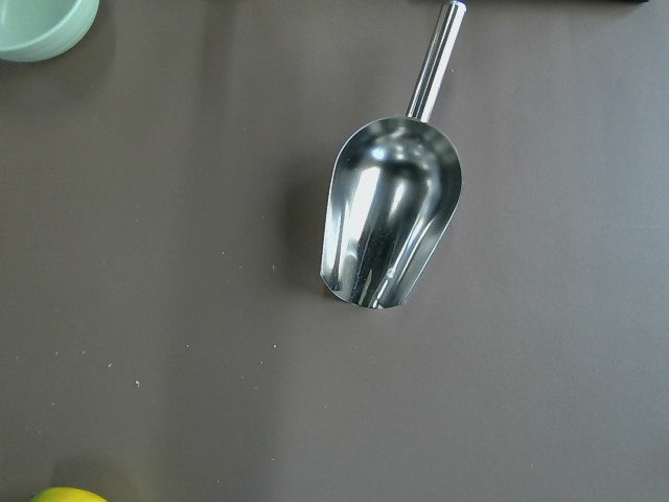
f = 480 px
Taking depth into account, what's the distance between the spot at (119, 229) and the spot at (289, 452), in m? Round it. Format: JSON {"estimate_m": 0.23}
Depth of the spot at (238, 435) from the viewer, in m? Round it. Format: JSON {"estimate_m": 0.38}
Distance of the spot at (531, 386) relative to the spot at (234, 309), in m? Round it. Format: JSON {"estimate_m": 0.24}
Would you say the spot at (496, 166) lies more than 0.2 m from where the camera is? Format: JSON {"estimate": true}
Tell me how far into the scene the spot at (234, 309) sits, measured from the camera. Report lengths in m. Round it. Format: JSON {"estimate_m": 0.39}
Find the distance between the spot at (289, 452) and the camera. Report lengths in m. Round it. Format: JSON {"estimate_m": 0.38}
i need the depth for the spot at (587, 146)
Report lengths in m. Round it. Format: JSON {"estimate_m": 0.40}
